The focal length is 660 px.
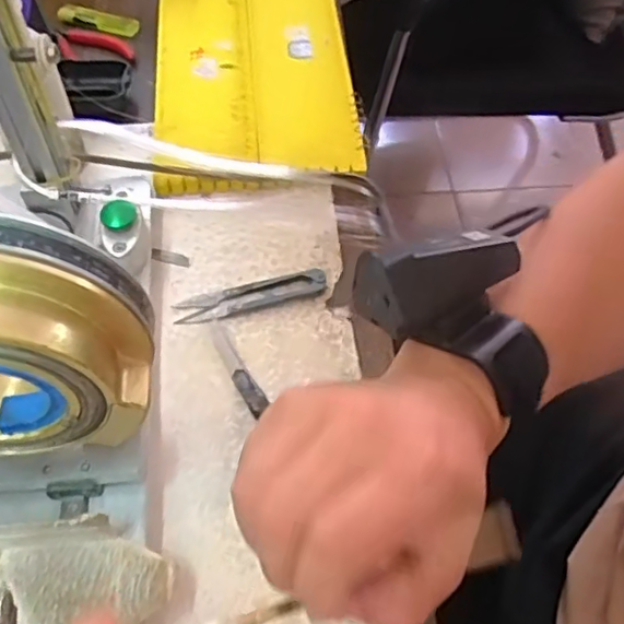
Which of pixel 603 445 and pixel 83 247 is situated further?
pixel 603 445

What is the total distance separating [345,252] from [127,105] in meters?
0.24

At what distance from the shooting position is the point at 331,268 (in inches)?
18.32

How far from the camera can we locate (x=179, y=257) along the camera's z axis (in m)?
0.47

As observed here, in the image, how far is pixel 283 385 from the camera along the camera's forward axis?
0.41 m

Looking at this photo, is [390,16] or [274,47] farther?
[390,16]

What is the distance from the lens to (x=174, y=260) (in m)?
0.47

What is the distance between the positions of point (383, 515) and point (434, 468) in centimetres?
2.6

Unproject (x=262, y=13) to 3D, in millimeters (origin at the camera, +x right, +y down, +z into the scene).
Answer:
(-47, -273, 613)

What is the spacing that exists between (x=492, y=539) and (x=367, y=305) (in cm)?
12.6

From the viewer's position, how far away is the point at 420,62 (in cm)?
88.6

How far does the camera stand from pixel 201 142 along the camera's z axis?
51.4cm

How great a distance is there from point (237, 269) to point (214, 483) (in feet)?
0.52

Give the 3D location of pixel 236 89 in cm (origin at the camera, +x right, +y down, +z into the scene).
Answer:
(-6.5, -18.6, 55.6)

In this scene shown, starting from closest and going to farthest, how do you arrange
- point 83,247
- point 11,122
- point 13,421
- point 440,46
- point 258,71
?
point 83,247 < point 13,421 < point 11,122 < point 258,71 < point 440,46

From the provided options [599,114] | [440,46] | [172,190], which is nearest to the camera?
[172,190]

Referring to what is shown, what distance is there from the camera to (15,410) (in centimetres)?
25.9

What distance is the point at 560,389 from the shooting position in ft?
1.10

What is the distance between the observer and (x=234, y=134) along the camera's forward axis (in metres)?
0.52

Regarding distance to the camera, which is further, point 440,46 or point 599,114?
point 599,114

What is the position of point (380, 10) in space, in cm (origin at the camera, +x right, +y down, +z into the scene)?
(8.6, -38.8, 87.4)

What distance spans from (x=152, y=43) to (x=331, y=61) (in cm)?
16.4

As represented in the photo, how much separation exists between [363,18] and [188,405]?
0.67 meters
